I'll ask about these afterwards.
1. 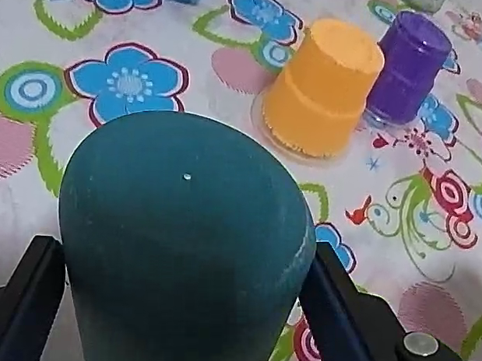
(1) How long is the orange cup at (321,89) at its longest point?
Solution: 9.5 centimetres.
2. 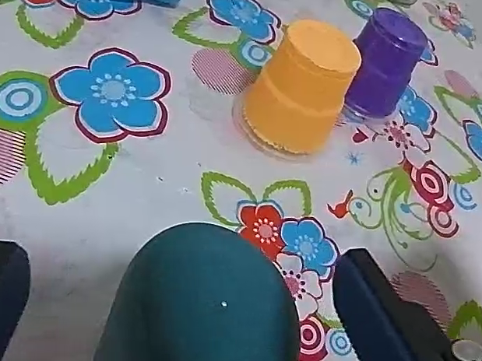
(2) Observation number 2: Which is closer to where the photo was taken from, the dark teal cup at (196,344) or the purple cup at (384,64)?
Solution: The dark teal cup.
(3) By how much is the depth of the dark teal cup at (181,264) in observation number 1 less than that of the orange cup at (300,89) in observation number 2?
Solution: 20.6 centimetres.
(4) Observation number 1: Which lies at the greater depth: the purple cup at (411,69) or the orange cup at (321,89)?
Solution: The purple cup.
